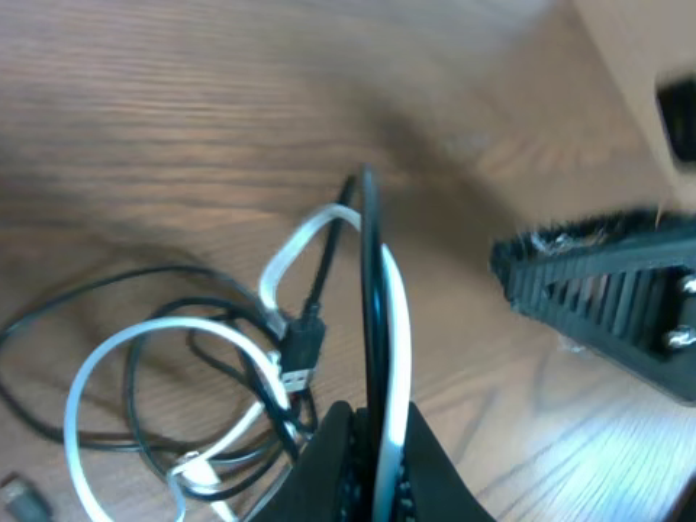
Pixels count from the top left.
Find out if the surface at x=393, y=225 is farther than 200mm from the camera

Yep

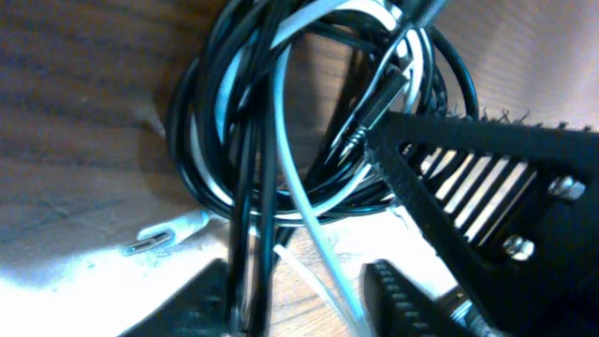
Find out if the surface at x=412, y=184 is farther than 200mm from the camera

Nope

